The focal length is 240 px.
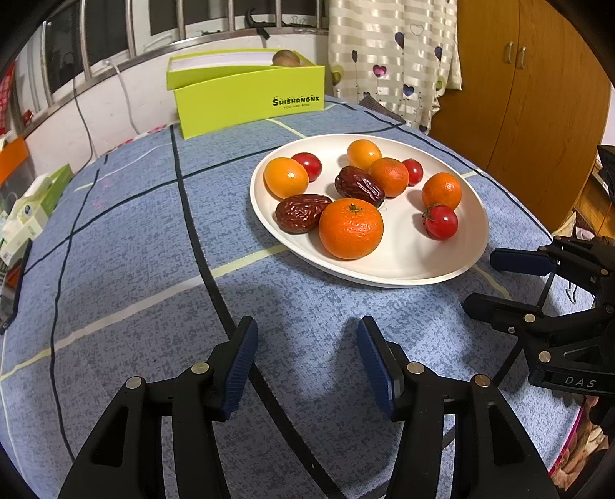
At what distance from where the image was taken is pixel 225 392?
65mm

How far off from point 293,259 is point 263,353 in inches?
2.53

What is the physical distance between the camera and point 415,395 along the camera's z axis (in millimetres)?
61

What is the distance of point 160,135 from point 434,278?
1.649 ft

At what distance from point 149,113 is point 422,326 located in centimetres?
73.3

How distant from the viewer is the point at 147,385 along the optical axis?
0.201 ft

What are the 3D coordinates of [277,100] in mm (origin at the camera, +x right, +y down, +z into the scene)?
(-52, -283, 345)

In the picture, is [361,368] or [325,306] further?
[325,306]

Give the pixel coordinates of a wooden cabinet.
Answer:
(519, 96)

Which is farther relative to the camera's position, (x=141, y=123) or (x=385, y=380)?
(x=141, y=123)

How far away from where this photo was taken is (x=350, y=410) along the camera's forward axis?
9.6cm

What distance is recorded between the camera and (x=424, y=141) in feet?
0.954

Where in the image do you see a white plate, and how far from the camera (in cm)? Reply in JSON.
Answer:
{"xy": [404, 265], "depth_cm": 14.7}

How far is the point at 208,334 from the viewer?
0.395 feet

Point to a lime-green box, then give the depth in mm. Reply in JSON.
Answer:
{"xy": [246, 96], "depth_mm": 316}

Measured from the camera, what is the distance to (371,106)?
59.3cm

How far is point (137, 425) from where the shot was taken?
0.137ft

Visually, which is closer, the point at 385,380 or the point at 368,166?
the point at 385,380

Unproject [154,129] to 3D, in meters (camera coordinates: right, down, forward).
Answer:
(-0.352, -0.305, 0.401)

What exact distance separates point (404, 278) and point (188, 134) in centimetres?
38.5
